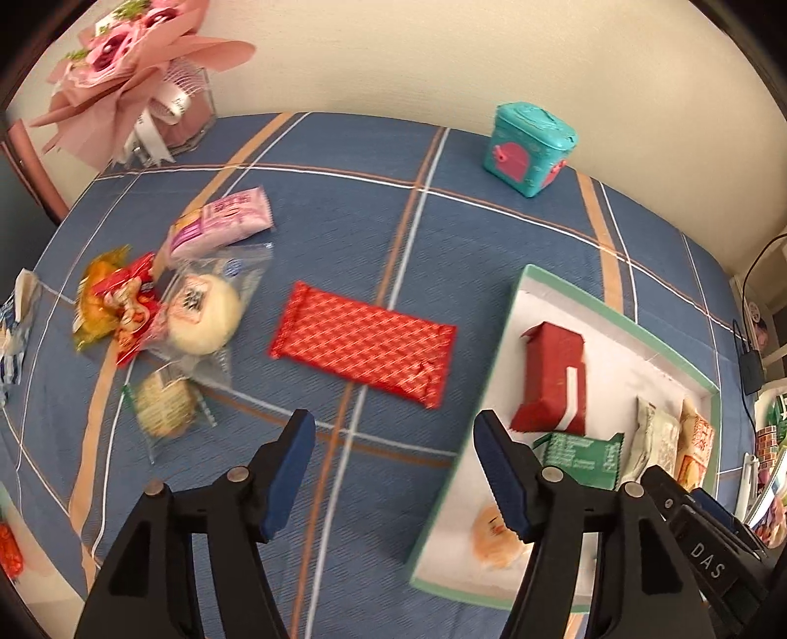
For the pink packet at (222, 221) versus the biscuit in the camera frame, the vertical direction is up.
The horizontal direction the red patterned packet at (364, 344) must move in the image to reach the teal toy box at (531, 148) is right.
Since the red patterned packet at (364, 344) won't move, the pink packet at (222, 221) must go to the right in the image to meet it.
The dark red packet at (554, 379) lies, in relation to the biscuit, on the right side of it in the image.
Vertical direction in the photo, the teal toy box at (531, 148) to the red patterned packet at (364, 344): down.
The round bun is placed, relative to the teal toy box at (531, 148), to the left in this shot.
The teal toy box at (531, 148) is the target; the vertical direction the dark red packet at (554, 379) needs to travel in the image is up.
